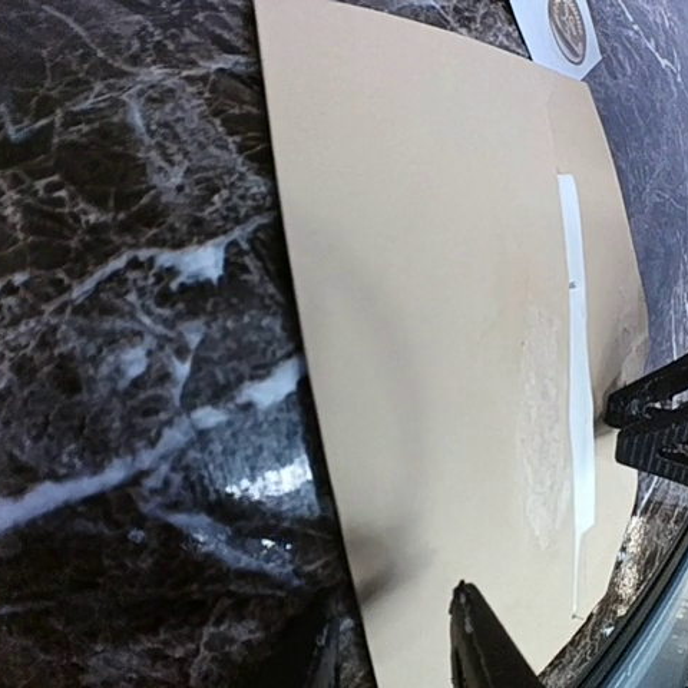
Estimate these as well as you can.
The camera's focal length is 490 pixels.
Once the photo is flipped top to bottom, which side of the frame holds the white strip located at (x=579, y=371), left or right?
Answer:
right
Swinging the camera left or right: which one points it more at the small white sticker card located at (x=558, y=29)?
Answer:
right
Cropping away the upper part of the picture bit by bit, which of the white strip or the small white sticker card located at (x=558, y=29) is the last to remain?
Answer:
the white strip
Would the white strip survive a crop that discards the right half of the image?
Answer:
no
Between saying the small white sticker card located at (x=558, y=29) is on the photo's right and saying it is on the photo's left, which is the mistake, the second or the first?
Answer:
the second
